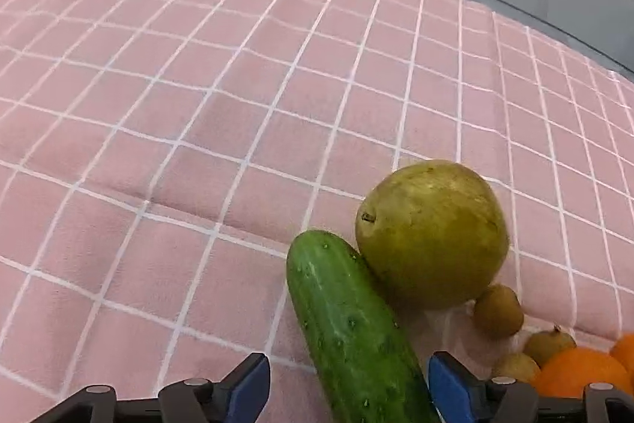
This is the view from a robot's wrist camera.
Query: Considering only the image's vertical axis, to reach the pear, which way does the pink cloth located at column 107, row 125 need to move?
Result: down
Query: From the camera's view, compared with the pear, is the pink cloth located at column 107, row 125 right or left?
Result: left
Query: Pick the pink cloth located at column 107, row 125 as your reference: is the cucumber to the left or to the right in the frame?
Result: right
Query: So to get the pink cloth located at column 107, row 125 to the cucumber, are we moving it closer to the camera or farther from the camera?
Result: closer
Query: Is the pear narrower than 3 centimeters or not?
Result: no
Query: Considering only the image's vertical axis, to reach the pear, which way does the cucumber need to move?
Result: up
